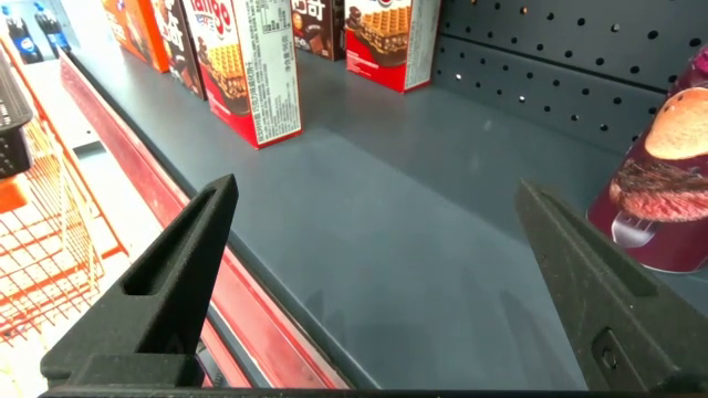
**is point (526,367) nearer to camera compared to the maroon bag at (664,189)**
Yes.

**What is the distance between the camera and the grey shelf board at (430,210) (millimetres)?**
273

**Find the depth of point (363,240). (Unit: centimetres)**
25.0

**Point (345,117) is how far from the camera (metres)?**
0.377

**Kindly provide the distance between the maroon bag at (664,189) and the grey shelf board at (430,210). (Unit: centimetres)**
14.2

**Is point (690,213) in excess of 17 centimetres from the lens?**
Yes.

